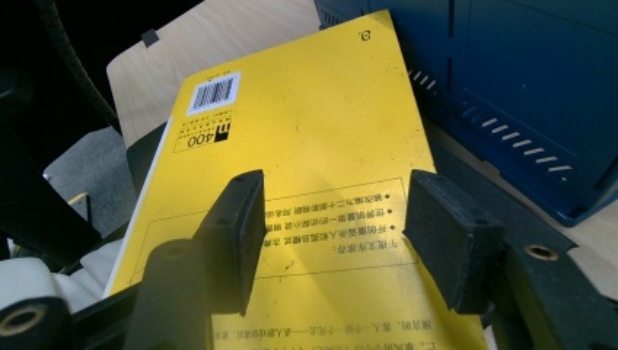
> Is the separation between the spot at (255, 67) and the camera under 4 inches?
no
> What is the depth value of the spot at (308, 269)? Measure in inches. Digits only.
4.6
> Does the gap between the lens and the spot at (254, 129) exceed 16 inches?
no
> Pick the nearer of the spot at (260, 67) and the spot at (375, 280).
spot at (375, 280)
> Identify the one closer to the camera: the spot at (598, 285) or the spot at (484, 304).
spot at (484, 304)
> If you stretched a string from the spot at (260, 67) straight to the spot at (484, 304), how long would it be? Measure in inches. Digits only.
6.9
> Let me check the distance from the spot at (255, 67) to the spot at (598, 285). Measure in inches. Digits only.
7.9
